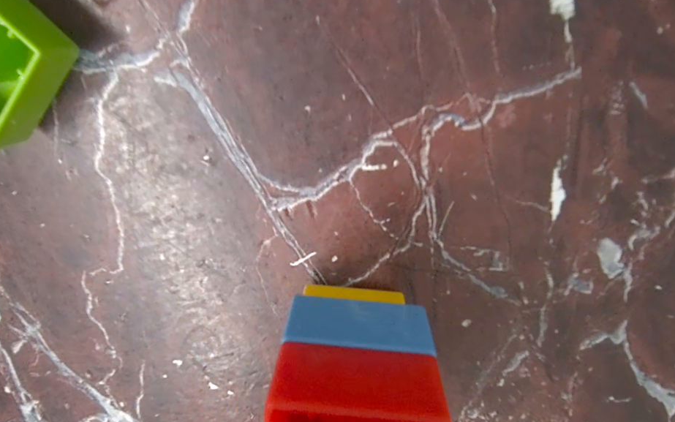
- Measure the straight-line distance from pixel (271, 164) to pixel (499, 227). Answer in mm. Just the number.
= 72
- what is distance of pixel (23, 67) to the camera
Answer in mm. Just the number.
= 134
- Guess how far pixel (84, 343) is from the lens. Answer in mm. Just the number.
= 173
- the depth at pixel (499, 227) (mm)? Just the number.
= 154
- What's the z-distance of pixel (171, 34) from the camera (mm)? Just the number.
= 143
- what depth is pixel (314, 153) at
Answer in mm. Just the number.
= 150
